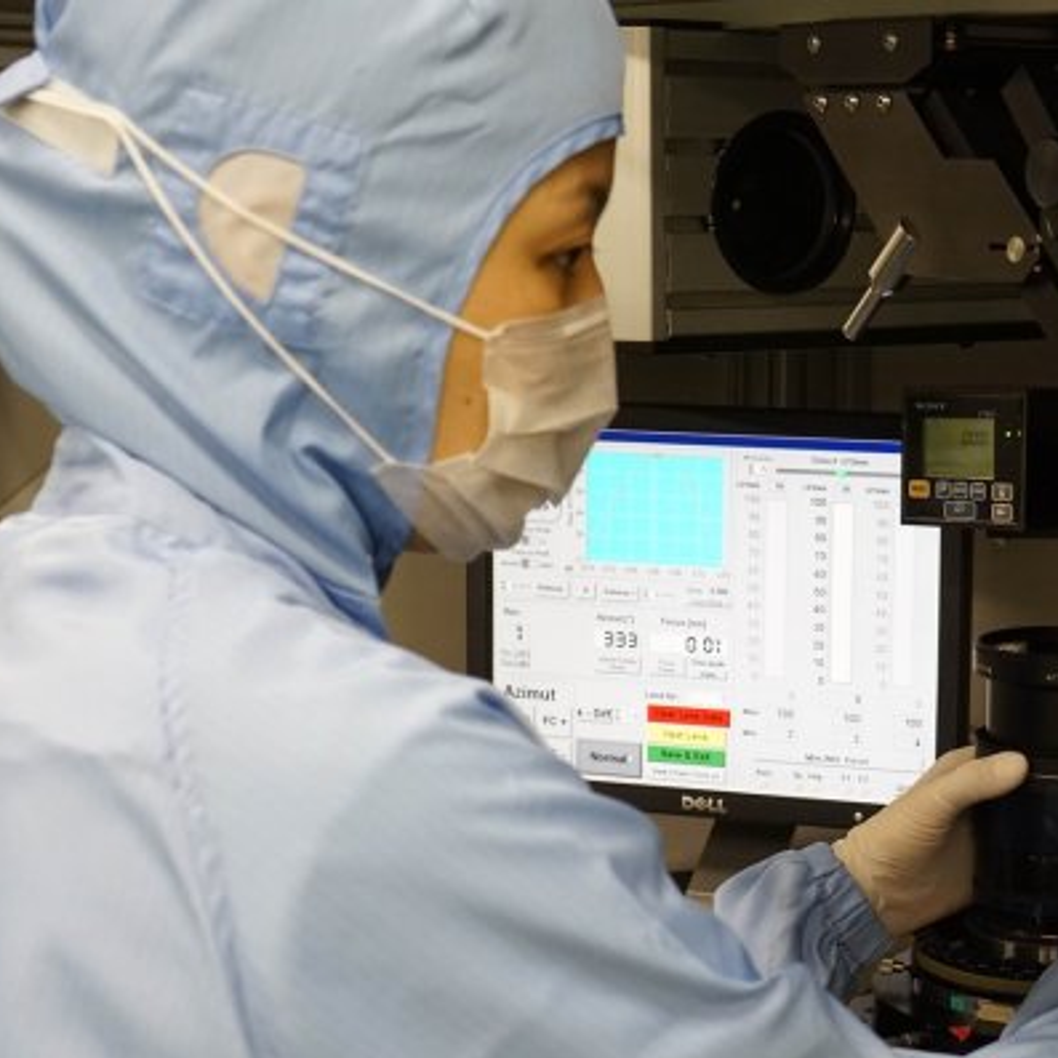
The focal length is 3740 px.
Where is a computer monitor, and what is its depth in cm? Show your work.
Position in the image: (731, 622)
Edges: (475, 579), (966, 659)
Size in the image = √((966 − 475)² + (659 − 579)²) = 497 px
Real size ≈ 36.6 cm
Depth = focal length × real size / size in the image = 3740 × 36.6 / 497 = 275.4 cm
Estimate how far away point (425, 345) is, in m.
1.79
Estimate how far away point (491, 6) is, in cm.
176.8
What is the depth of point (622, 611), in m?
2.79
